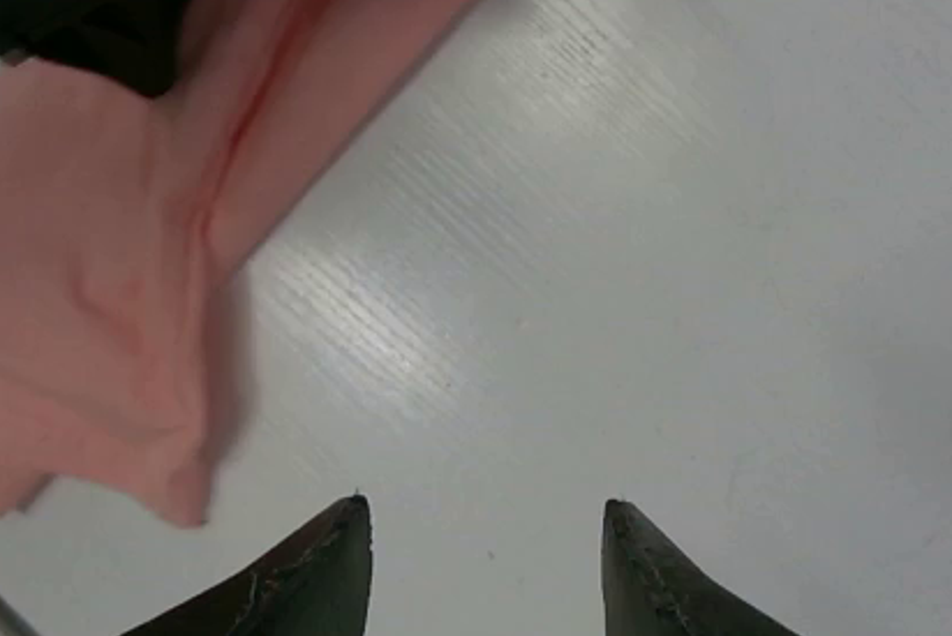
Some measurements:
Question: How far away along the pointing direction is the pink cloth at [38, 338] from the gripper fingertips?
Answer: about 197 millimeters

Question: Test item: indicate whether the pink cloth is located left or right of the gripper.
Answer: left

